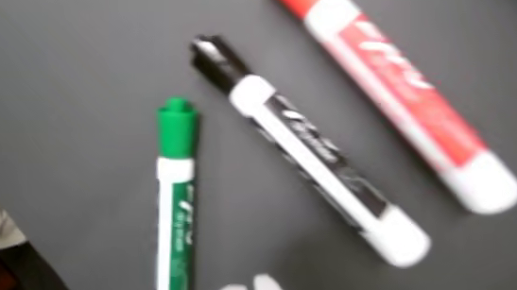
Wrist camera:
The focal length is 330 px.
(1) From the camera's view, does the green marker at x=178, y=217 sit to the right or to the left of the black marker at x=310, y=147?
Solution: left
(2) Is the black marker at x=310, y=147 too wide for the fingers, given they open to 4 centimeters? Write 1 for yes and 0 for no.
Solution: 0
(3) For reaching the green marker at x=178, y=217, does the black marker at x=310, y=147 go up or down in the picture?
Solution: down
